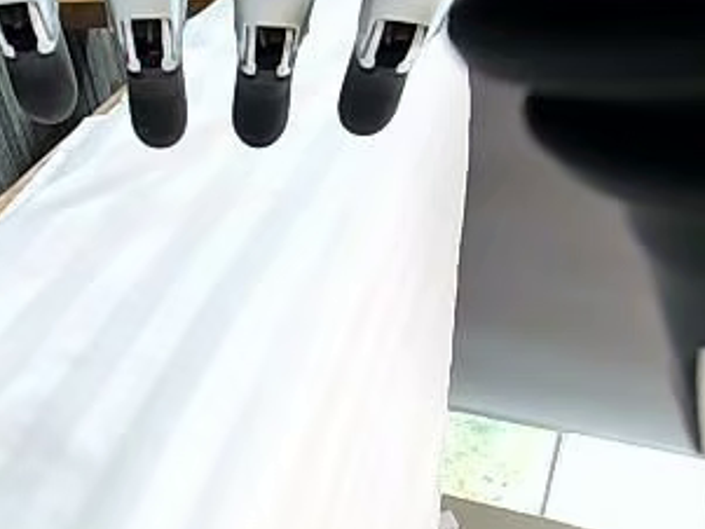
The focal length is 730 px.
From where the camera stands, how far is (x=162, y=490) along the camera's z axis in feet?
0.955

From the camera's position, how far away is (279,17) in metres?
0.146

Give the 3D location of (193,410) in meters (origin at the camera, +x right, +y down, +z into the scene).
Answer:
(-0.072, 0.066, 0.321)

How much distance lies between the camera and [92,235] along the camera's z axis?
395 mm

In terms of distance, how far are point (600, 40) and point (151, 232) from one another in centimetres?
36.6

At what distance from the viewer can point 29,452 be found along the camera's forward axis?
0.283m

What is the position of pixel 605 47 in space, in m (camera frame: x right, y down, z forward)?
(0.021, -0.018, 0.065)

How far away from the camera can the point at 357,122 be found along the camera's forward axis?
177mm

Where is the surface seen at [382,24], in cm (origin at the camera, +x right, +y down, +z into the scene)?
(0.5, -4.5, 14.3)

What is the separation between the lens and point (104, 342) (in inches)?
13.26

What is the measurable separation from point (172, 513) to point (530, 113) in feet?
0.836

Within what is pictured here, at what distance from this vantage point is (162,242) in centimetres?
40.1

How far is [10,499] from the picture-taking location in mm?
266

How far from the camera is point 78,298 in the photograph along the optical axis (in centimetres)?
35.5

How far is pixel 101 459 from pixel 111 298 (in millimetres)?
97
